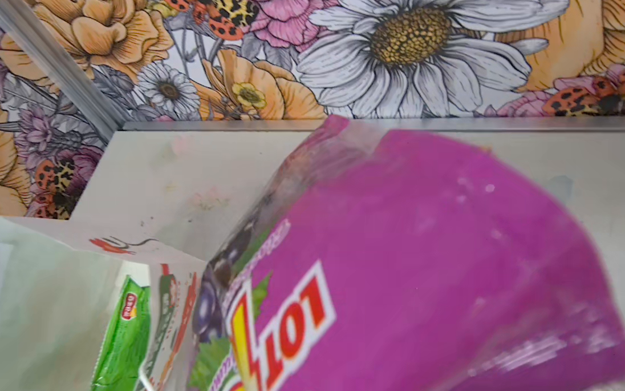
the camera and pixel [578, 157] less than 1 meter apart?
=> yes
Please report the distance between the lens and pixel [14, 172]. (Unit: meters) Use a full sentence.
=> Relative to the camera, pixel [14, 172] sits at a depth of 0.653 meters.
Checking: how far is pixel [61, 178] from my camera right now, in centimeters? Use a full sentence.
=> Looking through the camera, pixel [61, 178] is about 73.8 centimeters away.
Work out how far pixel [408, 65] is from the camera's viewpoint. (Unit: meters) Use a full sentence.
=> The depth of pixel [408, 65] is 0.578 meters.
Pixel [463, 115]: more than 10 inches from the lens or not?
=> yes
